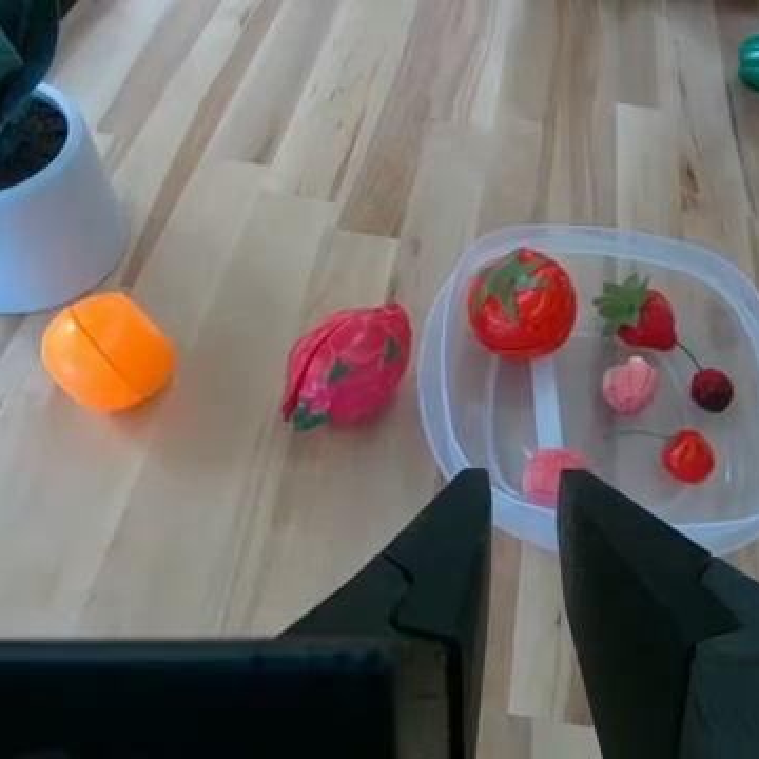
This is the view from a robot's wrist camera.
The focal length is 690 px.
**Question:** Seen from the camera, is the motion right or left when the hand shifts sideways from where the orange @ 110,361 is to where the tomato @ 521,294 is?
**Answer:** right

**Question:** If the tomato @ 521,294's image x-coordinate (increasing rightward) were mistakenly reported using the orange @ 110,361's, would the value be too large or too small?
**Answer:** too small

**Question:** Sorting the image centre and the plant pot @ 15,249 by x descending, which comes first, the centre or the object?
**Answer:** the centre

